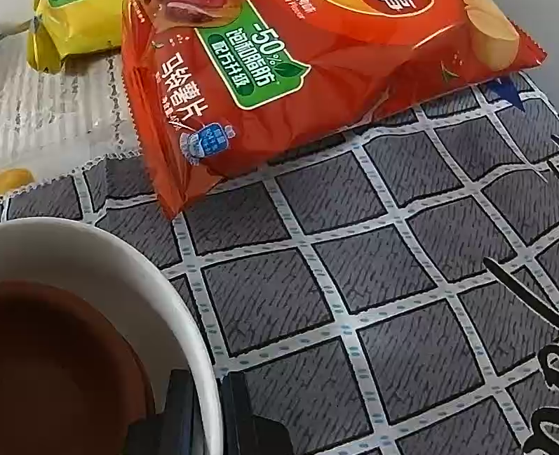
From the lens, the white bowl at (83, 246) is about eleven centimetres away.
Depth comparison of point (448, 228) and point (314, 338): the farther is point (448, 228).
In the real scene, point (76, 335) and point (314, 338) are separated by eight centimetres, point to point.
